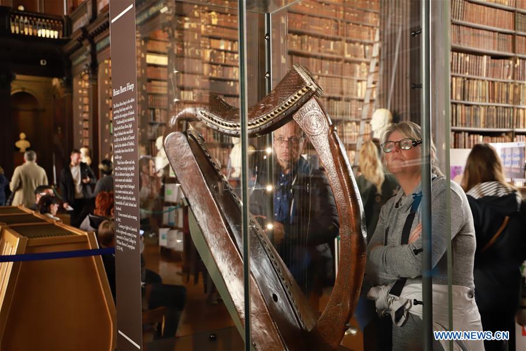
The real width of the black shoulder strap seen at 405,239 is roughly three centimetres.
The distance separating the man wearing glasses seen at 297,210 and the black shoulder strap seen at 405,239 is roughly seventy-seven centimetres.
